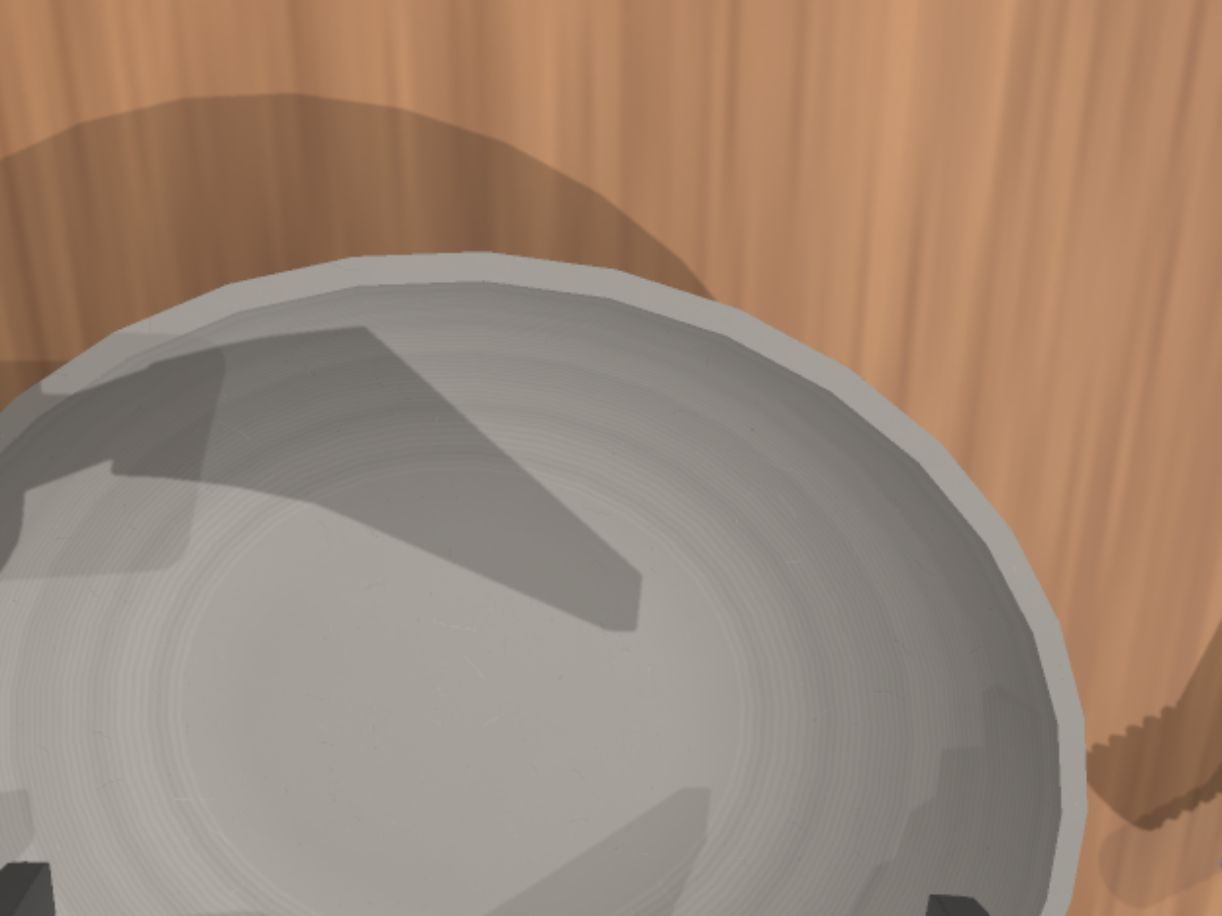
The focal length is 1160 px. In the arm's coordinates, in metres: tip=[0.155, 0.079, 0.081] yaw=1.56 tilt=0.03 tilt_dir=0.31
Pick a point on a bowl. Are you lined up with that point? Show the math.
Bowl: pixel (461, 636)
Spot straight below the gripper: (484, 693)
Gap right in the image: about -0.003 m
Gap up in the image: about 0.010 m
Image right, in the arm's axes = (cos(yaw), sin(yaw)) = (cos(1.56), sin(1.56)) = (0.011, 1.000)
Image up, in the arm's axes = (-sin(yaw), cos(yaw)) = (-1.000, 0.011)
Move = gap right * image right + gap up * image up = -0.003 * (0.011, 1.000) + 0.010 * (-1.000, 0.011) = (-0.010, -0.003) m
New position = tip + move = (0.155, 0.079) + (-0.010, -0.003) = (0.145, 0.076) m
Length of the move = sqrt((-0.010)^2 + (-0.003)^2) = 0.010 m
Lined up (within 0.02 m)? 0.010 < 0.02, so yes
